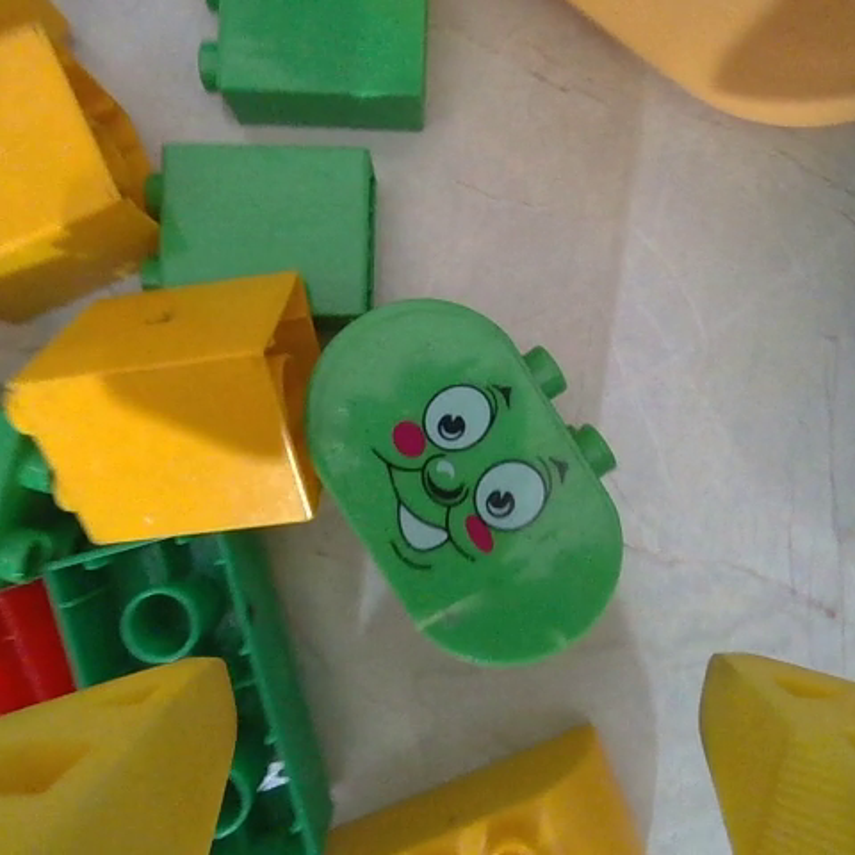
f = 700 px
Q: Looking from the camera, on which side of the green face brick at column 467, row 483 would you fail to find the yellow block at column 170, row 410, right or left?
A: right
Q: If the image's left-right axis were kept as is, which side of the green face brick at column 467, row 483 would the yellow block at column 170, row 410 be on: left or right?
A: left
